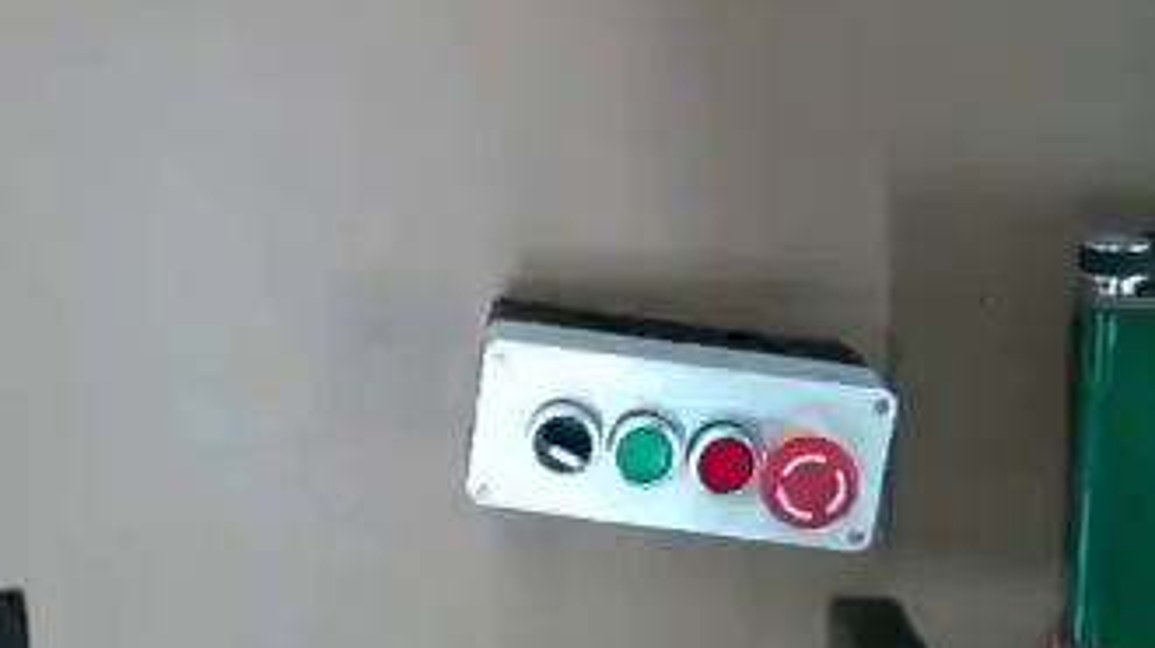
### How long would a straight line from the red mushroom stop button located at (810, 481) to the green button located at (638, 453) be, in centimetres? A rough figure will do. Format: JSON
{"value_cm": 7}

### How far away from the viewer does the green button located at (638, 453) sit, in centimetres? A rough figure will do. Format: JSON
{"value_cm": 55}

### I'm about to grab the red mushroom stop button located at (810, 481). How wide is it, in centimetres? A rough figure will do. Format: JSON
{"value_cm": 4}

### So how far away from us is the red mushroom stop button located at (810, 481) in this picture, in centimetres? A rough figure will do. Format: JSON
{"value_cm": 54}

